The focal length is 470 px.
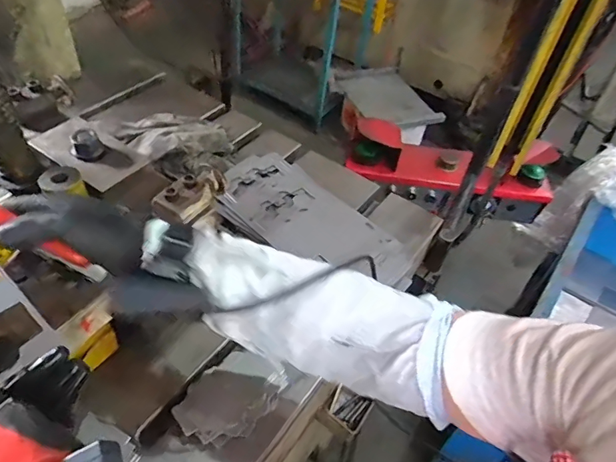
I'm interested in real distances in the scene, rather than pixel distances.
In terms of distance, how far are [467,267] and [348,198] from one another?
3.051ft

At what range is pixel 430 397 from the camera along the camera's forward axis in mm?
324

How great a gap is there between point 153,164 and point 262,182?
0.664ft

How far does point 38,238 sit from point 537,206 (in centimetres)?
126.5

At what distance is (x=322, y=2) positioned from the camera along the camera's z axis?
2.675 m

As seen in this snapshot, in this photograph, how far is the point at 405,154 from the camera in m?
1.266

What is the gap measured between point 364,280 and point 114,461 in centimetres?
22.4

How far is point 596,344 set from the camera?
25.6cm

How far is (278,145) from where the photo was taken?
99.8cm

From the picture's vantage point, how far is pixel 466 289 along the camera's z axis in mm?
1725

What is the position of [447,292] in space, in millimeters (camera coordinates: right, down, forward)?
(519, 230, 1739)

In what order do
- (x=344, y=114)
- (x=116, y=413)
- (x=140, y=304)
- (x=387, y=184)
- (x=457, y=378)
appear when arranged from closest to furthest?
(x=457, y=378) → (x=140, y=304) → (x=116, y=413) → (x=387, y=184) → (x=344, y=114)

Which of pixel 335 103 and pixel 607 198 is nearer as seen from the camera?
pixel 607 198

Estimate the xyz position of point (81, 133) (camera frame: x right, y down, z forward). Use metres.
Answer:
(-0.295, -0.127, 0.608)

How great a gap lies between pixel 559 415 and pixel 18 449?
34.1cm

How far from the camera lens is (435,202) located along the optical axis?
52.97 inches

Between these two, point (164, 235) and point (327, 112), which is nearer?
point (164, 235)

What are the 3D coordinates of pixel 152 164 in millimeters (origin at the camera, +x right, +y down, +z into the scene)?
(-266, -114, 800)

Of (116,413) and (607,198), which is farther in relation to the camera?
(607,198)

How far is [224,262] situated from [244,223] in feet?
1.023

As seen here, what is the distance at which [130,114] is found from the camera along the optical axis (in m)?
1.024

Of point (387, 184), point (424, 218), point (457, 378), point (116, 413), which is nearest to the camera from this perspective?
point (457, 378)

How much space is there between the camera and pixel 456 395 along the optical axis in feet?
1.009
